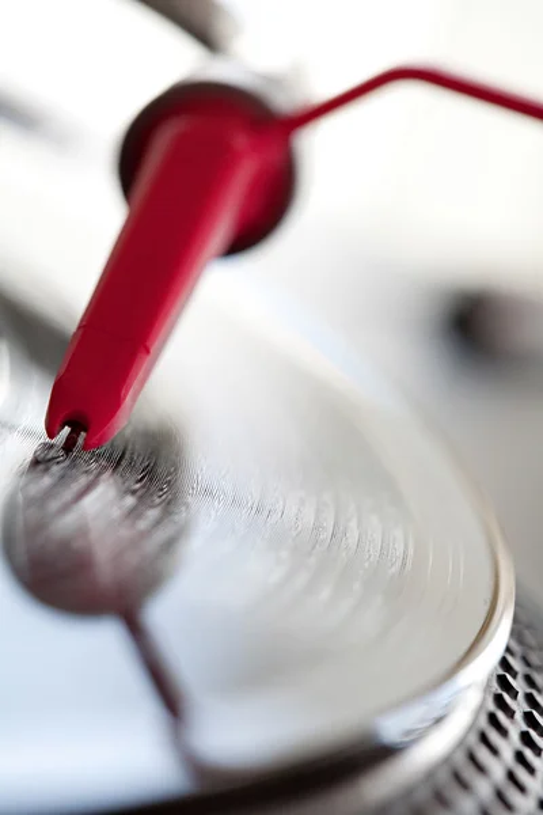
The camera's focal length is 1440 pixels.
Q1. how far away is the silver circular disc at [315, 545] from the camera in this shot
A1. 8.2 inches

